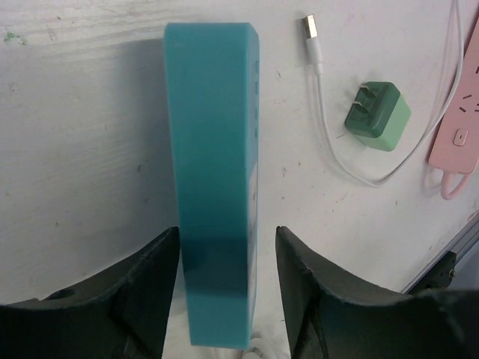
**Question:** find the forward offset of the green plug from the fingertips along the gripper's axis
(in centimeters)
**Answer:** 9.9

**Question:** Project the fingertip-to-pink power strip vector onto the approach axis: how long is it, in centimeters?
**Answer:** 15.4

**Question:** lateral delta fingertips to the green plug
(in centimeters) Use signs: + is right.
**Answer:** 10.9

